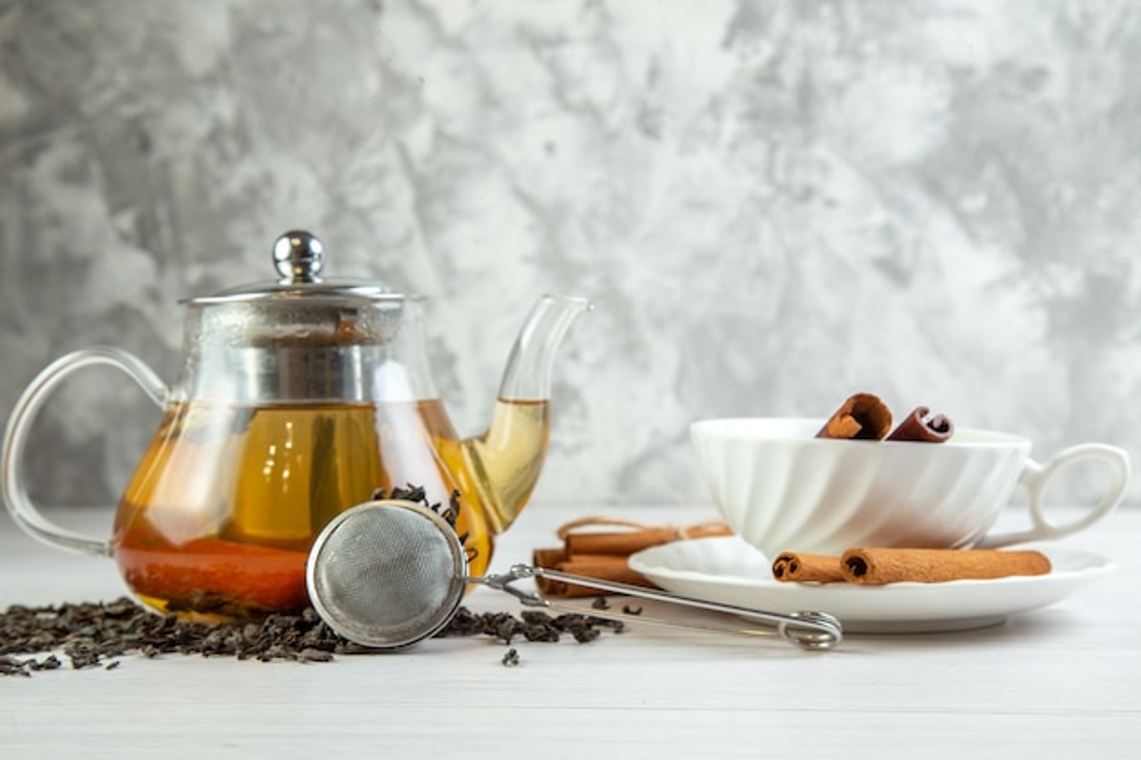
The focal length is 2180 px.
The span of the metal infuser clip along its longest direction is 16.3cm.
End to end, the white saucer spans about 14.4cm.
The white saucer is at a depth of 65.2cm.
